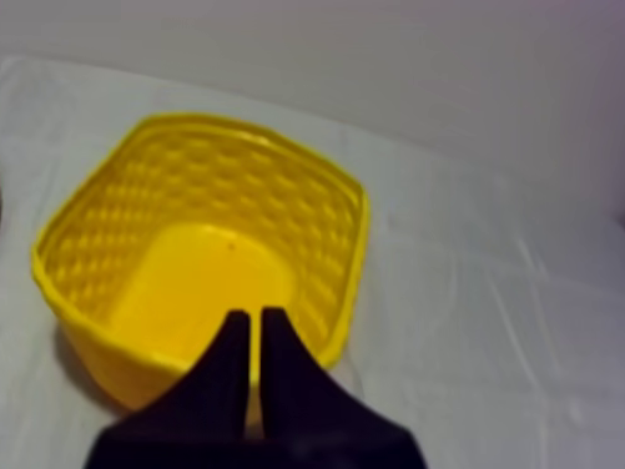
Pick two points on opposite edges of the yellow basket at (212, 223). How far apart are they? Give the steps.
True size ≈ 18.2 cm
Edge pixels: (40, 235), (354, 298)
Apparent size = √((354 − 40)² + (298 − 235)²) = 320 px
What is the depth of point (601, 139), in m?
0.623
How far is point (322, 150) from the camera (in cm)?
57.8
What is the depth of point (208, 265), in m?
0.399
